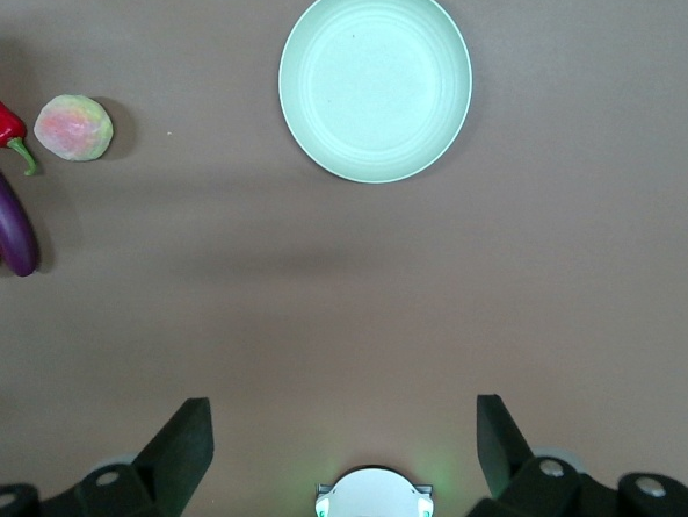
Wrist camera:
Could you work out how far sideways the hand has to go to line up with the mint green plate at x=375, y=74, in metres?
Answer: 0.016 metres right, more or less.
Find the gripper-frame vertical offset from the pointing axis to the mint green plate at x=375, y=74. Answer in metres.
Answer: It's 0.210 metres up.
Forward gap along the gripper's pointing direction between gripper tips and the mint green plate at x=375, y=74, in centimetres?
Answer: Close to 39.1 centimetres.
